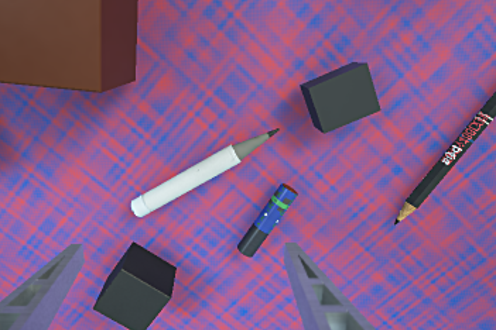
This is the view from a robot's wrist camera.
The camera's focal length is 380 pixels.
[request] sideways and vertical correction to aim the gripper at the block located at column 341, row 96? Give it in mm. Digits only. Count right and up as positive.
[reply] [67, 41]
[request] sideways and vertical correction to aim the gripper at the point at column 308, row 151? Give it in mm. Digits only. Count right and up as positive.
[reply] [59, 10]
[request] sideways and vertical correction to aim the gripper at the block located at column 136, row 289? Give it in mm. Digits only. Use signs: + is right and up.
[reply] [-29, -55]
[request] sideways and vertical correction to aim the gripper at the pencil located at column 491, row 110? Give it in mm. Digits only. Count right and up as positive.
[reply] [143, 33]
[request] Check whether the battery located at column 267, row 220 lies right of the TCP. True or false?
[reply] True
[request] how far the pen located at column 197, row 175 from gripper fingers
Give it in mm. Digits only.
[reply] 76
